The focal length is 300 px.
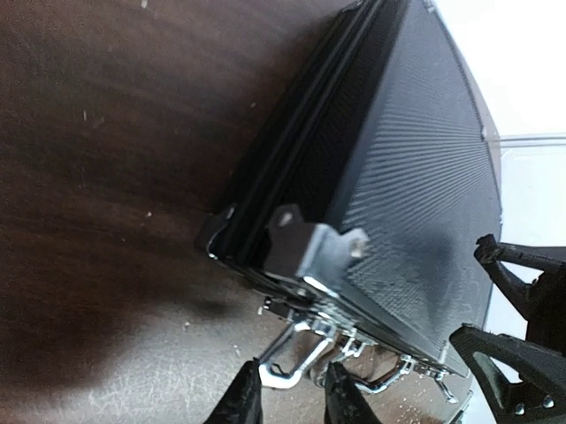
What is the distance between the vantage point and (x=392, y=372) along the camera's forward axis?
0.691ft

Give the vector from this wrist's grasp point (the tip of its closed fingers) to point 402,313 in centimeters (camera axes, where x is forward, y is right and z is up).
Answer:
(1.9, 4.5, 1.5)

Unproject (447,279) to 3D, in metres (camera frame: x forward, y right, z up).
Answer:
(0.151, 0.089, -0.033)

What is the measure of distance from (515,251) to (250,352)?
0.159 meters

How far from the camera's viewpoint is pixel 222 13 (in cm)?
11.8

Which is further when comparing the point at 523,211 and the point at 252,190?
the point at 523,211

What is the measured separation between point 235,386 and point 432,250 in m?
0.107

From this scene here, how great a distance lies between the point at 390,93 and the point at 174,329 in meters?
0.127

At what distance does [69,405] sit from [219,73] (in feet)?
0.508

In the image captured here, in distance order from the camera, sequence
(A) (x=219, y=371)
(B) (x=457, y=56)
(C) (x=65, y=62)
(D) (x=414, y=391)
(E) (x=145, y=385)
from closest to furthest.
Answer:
(C) (x=65, y=62)
(E) (x=145, y=385)
(A) (x=219, y=371)
(B) (x=457, y=56)
(D) (x=414, y=391)

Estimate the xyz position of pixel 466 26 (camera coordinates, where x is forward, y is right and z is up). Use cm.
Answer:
(35.5, 28.7, 31.6)

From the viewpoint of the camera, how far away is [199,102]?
11.5 cm

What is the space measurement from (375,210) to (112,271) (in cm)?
9.5

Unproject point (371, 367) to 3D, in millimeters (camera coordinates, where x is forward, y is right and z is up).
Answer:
(219, 67, -120)

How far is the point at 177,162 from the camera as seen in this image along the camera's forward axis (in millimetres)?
111

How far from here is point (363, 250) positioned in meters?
0.088

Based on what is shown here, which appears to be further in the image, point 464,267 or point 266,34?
point 464,267

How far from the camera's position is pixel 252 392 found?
73mm

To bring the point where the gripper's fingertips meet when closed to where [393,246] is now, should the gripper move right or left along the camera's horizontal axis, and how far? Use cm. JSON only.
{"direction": "right", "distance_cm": 3.6}

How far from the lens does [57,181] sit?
0.262 feet

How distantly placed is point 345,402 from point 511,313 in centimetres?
79.8

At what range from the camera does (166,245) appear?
0.360 ft

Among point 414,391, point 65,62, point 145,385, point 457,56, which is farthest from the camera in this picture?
point 414,391

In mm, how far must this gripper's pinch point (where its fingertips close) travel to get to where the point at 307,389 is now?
93

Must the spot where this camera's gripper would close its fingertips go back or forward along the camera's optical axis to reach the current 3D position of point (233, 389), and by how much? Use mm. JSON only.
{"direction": "back", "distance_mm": 21}

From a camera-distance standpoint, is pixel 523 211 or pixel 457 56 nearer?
pixel 457 56

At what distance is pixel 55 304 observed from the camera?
7.9 centimetres
